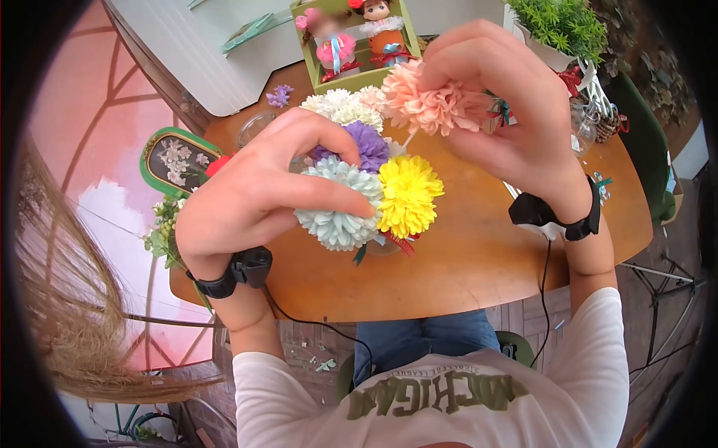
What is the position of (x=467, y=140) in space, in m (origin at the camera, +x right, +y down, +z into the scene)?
(0.057, -0.047, 0.115)

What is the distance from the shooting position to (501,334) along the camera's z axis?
1.777ft

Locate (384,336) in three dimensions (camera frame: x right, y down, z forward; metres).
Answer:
(0.044, 0.286, 0.531)

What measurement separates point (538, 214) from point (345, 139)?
183mm

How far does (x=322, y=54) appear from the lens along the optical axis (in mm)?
307

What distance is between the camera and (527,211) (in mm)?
182

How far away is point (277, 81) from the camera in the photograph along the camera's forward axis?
2.075ft

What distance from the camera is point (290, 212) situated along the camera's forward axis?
6.21 inches

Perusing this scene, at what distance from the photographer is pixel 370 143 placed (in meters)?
0.167

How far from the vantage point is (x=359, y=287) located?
320 mm

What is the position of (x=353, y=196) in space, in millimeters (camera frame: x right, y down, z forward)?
(-8, -17, 145)

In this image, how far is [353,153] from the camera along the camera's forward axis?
0.504 ft

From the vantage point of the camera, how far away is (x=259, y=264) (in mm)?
199
